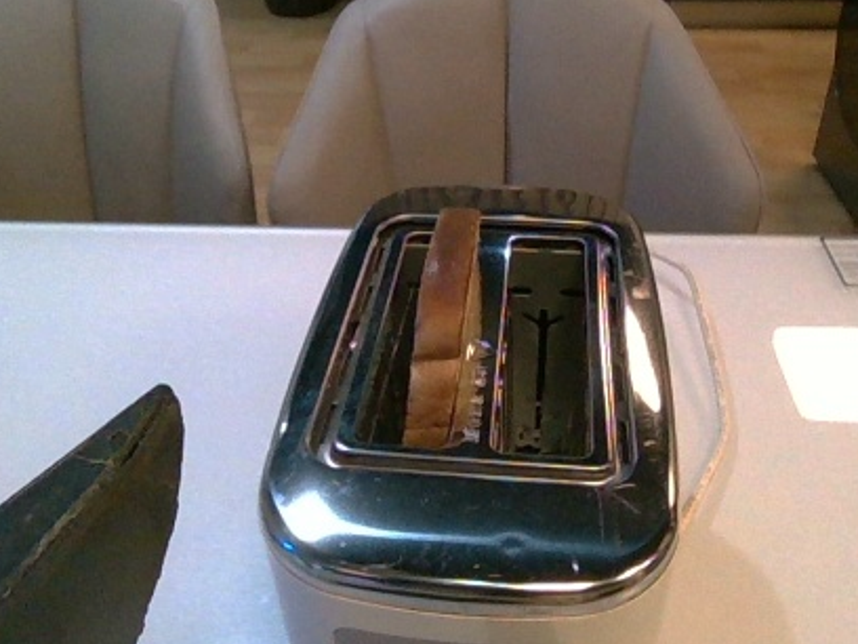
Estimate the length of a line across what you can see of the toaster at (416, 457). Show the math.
Real span: about 14.8 cm
Endpoints: (268, 457), (673, 457)
Span in pixels = 673 - 268 = 405 px
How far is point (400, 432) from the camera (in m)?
0.35
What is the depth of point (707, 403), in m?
0.58
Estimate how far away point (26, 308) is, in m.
0.69
